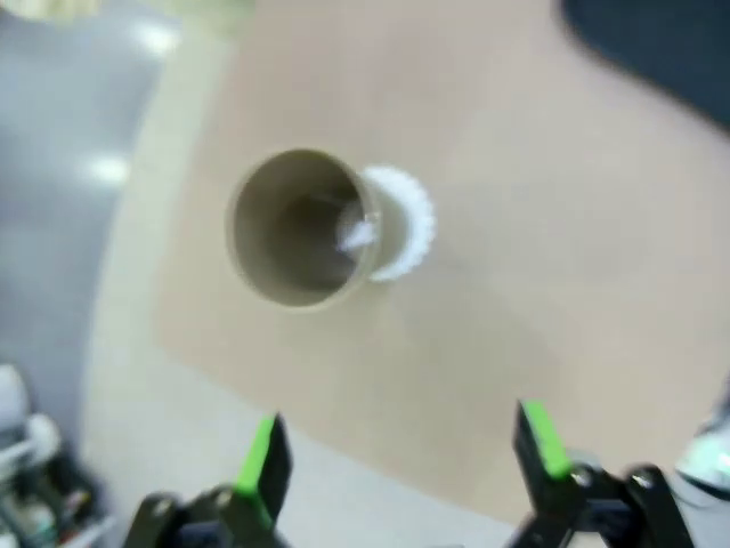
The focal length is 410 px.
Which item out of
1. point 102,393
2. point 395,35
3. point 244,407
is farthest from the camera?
point 102,393

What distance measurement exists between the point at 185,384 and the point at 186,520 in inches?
15.74

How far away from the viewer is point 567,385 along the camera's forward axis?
1.076 ft

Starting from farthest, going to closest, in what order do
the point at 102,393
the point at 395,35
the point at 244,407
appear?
the point at 102,393
the point at 244,407
the point at 395,35

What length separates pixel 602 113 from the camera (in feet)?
0.96

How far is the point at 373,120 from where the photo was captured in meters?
0.35

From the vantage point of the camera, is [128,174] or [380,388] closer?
[380,388]

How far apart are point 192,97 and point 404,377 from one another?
36.6 cm

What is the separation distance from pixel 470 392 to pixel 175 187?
36.6 centimetres

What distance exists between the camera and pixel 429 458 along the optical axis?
1.214ft

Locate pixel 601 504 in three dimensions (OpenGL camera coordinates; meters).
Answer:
(0.061, -0.057, -0.084)

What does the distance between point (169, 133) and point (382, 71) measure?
247 mm

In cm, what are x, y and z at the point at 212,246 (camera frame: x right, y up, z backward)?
(-15.5, 3.6, -40.6)

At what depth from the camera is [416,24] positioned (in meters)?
0.33

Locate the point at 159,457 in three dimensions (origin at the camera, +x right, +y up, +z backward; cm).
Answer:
(-27.5, -23.6, -47.7)

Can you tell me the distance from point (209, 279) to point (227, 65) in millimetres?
227

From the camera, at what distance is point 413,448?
0.37m

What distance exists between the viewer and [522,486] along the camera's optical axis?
1.144 feet

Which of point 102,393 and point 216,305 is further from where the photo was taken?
point 102,393

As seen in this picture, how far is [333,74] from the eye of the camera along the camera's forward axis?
13.85 inches

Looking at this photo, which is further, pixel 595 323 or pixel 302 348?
pixel 302 348

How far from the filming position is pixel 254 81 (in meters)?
0.38

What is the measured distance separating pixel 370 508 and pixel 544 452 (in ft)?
1.17
